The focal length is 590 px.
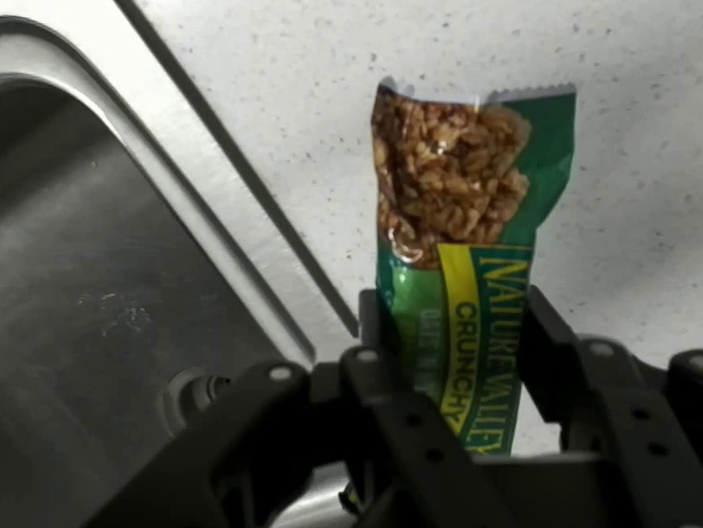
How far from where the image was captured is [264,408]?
0.109 m

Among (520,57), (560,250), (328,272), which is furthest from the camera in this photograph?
(328,272)

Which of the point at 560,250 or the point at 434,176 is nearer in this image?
the point at 434,176

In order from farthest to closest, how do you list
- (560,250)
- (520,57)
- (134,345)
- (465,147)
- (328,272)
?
1. (134,345)
2. (328,272)
3. (560,250)
4. (520,57)
5. (465,147)

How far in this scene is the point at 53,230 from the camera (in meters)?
0.461

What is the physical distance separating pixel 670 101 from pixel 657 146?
0.018 m

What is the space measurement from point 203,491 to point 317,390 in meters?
0.041

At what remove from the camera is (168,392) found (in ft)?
1.740

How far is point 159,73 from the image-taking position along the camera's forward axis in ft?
0.840

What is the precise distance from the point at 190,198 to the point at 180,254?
17.8 cm

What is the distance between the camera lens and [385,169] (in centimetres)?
13.7

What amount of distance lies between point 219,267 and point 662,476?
24.7 cm

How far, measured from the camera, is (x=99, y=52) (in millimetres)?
256

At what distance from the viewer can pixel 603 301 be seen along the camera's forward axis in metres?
0.274

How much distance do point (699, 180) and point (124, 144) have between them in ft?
0.839

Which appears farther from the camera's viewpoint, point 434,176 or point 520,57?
point 520,57

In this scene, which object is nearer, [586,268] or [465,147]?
[465,147]

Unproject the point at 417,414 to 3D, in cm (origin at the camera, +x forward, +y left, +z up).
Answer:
(10.0, -1.1, -2.5)

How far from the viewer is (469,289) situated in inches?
5.62

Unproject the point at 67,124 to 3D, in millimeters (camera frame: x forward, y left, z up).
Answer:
(408, 199, 98)

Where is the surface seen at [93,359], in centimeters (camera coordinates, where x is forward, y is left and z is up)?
(52.1, 23.0, -8.5)

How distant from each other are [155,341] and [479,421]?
400 millimetres

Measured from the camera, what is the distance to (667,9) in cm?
21.7
